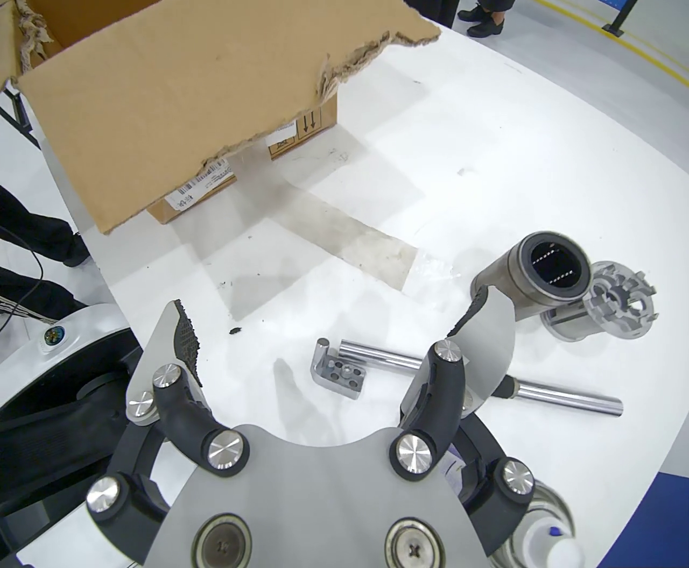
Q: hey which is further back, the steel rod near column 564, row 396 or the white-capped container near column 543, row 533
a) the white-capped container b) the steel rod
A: b)
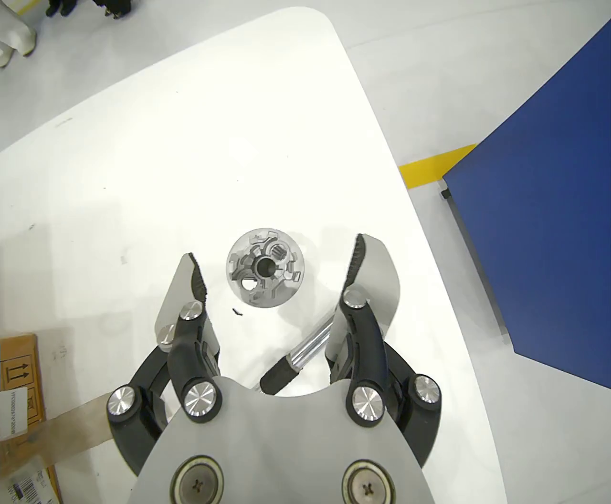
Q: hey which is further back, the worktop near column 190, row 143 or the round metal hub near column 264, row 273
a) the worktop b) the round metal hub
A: a)
